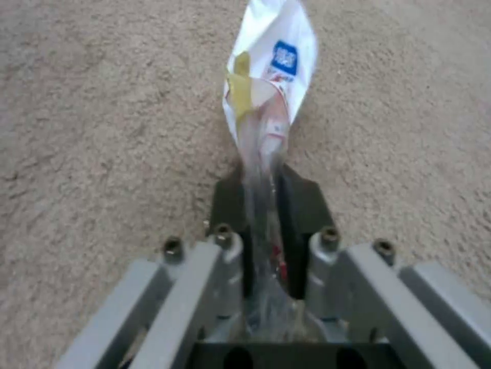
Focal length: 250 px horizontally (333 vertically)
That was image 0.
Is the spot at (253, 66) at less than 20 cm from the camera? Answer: yep
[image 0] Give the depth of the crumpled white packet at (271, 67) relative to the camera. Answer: 13.5 cm
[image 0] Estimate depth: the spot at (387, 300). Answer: 6.1 cm
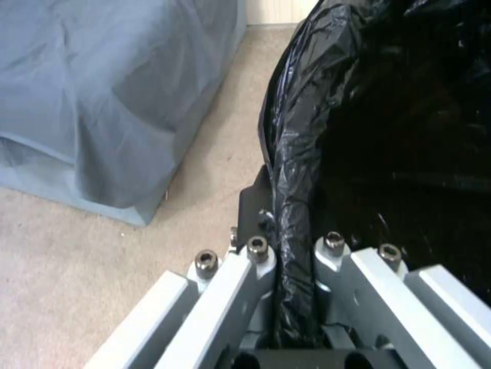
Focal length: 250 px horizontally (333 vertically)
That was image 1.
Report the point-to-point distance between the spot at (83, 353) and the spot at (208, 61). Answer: 55.7 cm
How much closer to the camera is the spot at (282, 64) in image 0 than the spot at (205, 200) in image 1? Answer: 48.3 cm
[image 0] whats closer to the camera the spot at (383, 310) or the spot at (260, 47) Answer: the spot at (383, 310)
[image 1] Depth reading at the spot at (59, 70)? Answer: 42.0 cm
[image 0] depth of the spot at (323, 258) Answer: 8.2 cm
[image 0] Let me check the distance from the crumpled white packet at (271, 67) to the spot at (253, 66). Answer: 1.0 cm
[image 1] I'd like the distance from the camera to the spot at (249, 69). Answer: 87.8 cm
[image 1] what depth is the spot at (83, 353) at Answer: 47.7 cm
